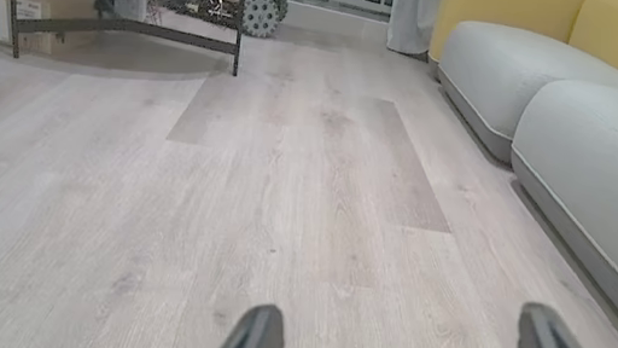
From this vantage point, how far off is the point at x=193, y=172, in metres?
Roughly 1.503 m.
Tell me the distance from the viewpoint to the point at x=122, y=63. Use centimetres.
Roughly 226.2 cm.
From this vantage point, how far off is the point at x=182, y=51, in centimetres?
Roughly 260.0 cm.
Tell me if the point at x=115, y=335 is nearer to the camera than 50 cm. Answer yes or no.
No.
